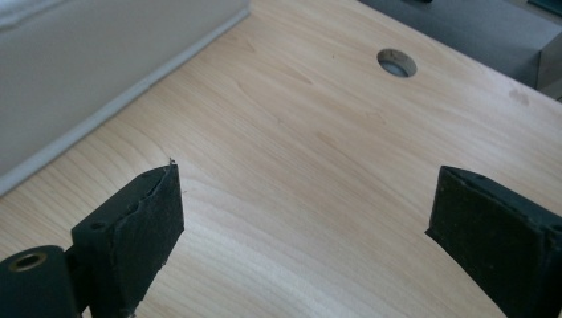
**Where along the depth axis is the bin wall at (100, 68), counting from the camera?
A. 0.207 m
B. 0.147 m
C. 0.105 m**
A.

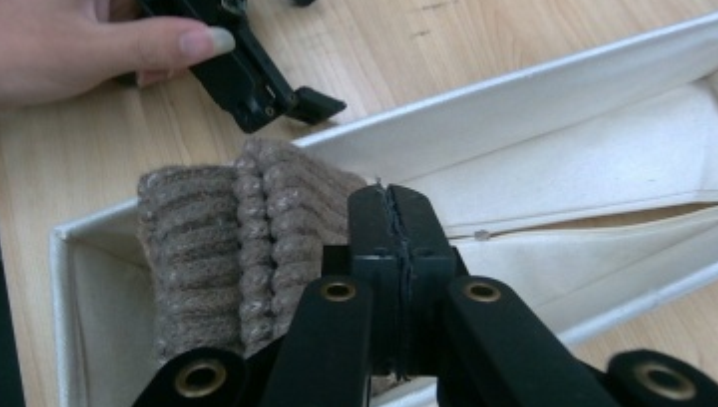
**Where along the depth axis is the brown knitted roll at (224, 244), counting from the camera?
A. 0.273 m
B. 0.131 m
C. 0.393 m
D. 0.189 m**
B.

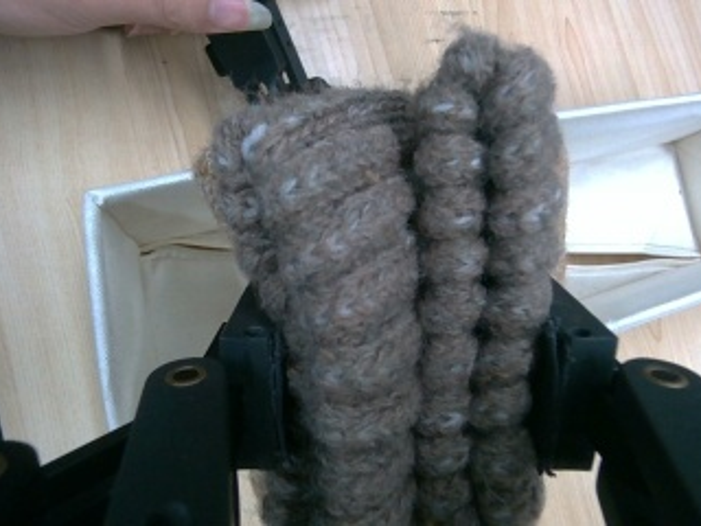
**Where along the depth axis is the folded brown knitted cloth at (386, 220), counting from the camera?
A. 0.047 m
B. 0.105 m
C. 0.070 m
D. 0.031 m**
C.

